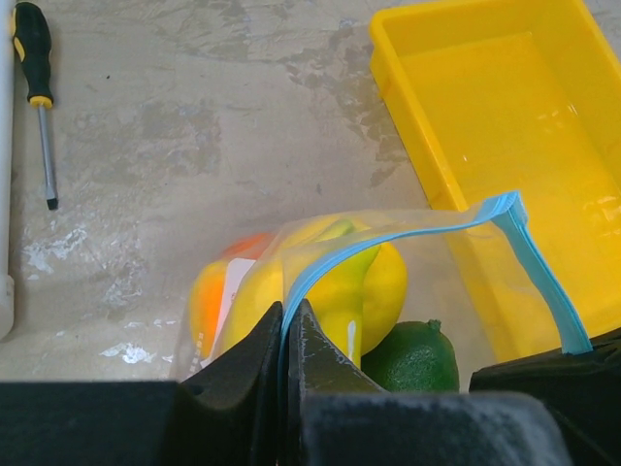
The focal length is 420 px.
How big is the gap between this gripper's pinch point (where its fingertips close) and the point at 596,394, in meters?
0.125

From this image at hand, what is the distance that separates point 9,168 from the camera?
353 millimetres

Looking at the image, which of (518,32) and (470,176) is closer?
(470,176)

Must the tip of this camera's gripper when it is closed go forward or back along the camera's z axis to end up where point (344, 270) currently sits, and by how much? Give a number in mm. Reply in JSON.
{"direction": "forward", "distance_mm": 24}

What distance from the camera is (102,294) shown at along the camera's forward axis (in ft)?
1.138

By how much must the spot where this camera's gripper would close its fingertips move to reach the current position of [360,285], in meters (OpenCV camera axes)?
(0.028, -0.003, 0.027)

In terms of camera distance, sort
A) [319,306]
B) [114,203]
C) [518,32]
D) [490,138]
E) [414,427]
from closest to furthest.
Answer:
1. [414,427]
2. [319,306]
3. [114,203]
4. [490,138]
5. [518,32]

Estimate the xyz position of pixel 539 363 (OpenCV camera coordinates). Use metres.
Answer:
(0.104, 0.059, 0.186)

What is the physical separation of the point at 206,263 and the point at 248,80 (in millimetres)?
196

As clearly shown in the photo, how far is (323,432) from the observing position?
0.030 m

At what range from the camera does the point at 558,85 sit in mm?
480

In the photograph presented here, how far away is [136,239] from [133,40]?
8.31 inches

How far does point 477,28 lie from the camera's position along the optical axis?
18.13 inches

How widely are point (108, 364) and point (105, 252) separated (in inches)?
3.65

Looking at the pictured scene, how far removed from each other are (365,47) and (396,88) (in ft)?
0.343

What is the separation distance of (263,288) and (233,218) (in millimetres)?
213

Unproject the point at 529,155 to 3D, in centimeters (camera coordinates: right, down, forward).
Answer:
(23.7, -8.3, 44.8)

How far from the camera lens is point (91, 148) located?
0.383m

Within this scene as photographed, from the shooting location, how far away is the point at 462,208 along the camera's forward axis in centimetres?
34.7

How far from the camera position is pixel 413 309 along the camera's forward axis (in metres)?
0.381

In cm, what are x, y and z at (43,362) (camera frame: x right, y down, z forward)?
(-21.0, 10.2, 32.6)

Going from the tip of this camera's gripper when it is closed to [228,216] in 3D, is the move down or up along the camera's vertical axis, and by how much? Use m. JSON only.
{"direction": "up", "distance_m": 0.041}

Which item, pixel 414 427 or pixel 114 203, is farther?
pixel 114 203

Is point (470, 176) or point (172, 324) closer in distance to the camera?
point (172, 324)

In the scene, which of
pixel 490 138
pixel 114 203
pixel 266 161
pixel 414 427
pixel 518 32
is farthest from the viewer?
pixel 518 32

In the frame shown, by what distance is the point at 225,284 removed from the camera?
8.46 inches

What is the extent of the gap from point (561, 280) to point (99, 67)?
50.2 cm
